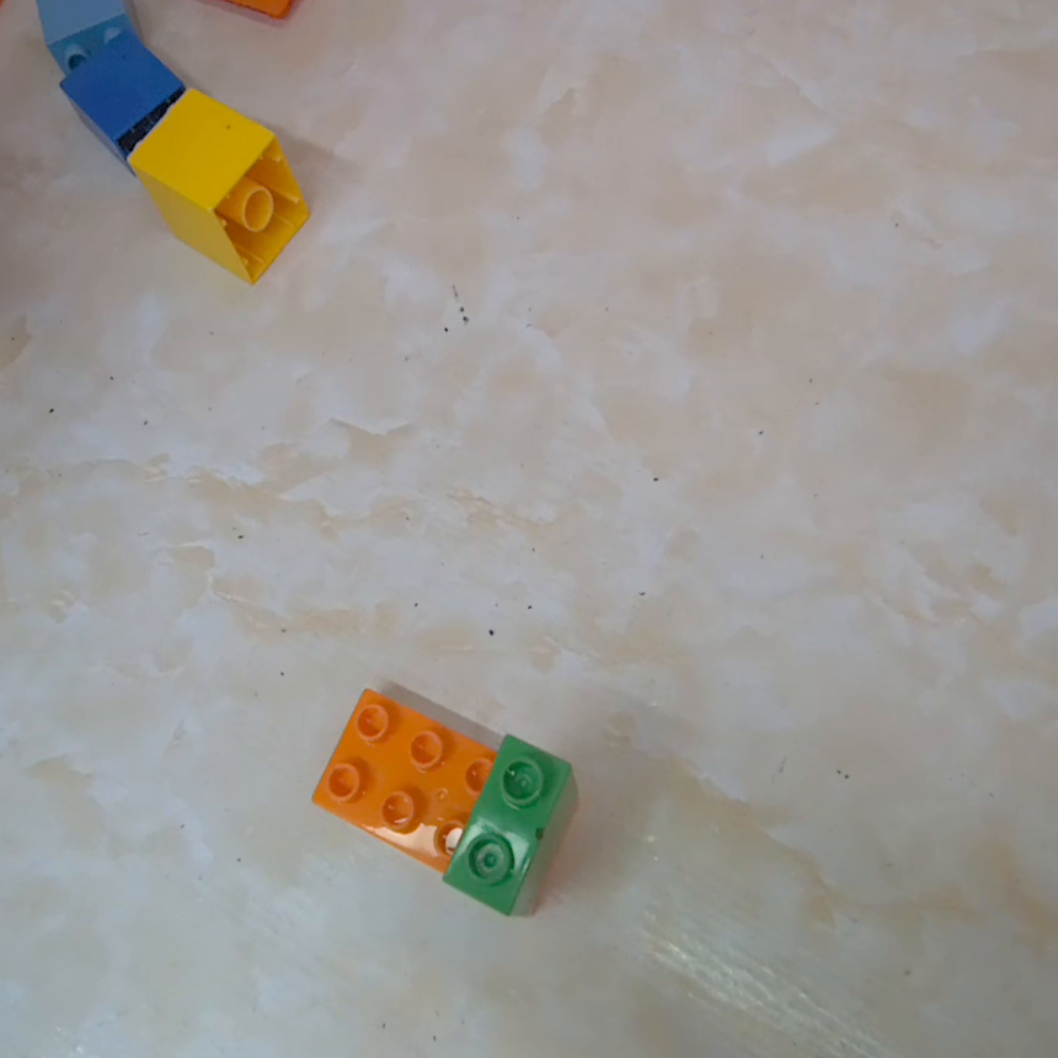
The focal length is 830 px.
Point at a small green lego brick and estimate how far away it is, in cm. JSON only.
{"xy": [528, 801], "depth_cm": 17.2}
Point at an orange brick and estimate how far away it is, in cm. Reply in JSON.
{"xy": [405, 775], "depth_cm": 21.5}
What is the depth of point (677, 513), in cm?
23.8
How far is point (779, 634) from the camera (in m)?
0.225
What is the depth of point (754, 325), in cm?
25.3
